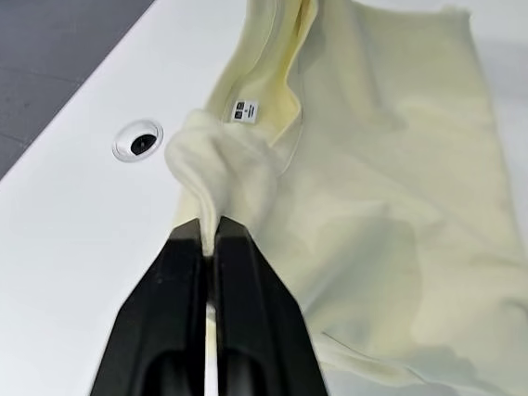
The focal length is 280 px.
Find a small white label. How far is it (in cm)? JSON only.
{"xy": [244, 112], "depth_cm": 18.0}
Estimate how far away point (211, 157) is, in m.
0.11
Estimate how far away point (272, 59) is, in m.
0.18
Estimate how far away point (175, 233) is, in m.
0.08
